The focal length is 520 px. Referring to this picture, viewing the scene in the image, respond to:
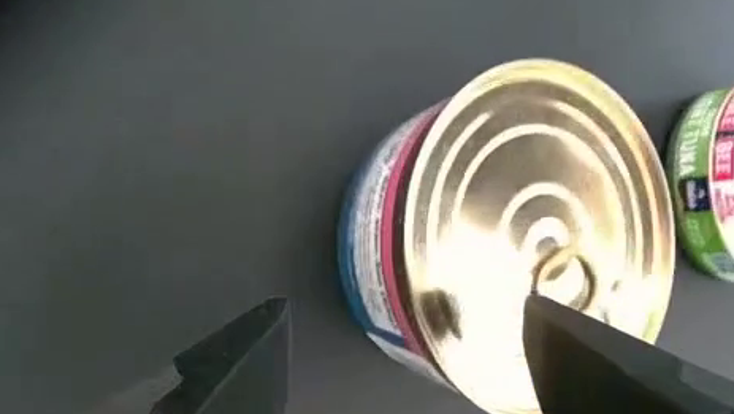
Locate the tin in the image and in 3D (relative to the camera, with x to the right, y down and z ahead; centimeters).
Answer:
[525,238], at (3.6, 0.7, 11.9)

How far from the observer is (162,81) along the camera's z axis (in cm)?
12.5

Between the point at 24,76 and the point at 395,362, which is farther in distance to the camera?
the point at 395,362

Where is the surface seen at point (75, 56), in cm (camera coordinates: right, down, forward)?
(-6.7, -3.4, 11.7)

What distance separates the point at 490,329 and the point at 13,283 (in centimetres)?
10.4

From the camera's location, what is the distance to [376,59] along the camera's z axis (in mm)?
153

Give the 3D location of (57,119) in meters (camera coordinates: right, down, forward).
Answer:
(-0.069, -0.020, 0.114)

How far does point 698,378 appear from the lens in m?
0.068

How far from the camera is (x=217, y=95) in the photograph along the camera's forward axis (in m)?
0.131

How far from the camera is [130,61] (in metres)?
0.122

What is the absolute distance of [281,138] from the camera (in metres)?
0.138

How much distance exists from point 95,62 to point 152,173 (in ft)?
0.092

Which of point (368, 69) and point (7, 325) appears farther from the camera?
point (368, 69)

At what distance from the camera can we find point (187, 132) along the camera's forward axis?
127 millimetres

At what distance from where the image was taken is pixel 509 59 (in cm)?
17.7

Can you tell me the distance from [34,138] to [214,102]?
41mm

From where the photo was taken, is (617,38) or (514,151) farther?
(617,38)

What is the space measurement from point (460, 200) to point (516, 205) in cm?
1.5
